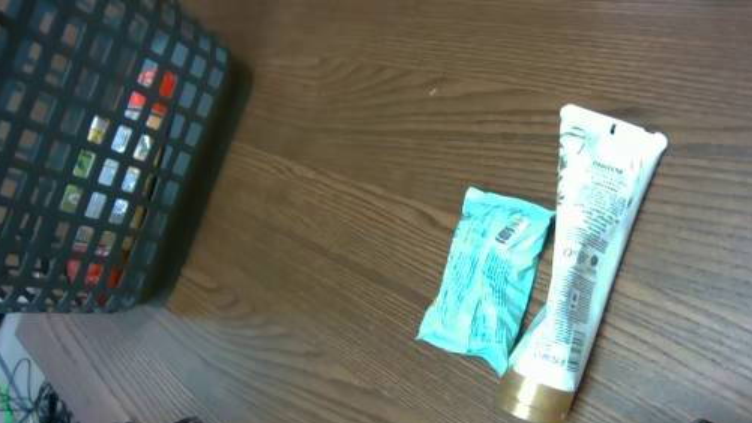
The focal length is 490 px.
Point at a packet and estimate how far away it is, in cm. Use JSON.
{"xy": [488, 281], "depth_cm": 35.1}
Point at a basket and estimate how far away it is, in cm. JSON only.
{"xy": [72, 150], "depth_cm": 45.1}
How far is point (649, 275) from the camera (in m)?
0.33
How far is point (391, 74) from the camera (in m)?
0.49
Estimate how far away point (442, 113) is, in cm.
44.5
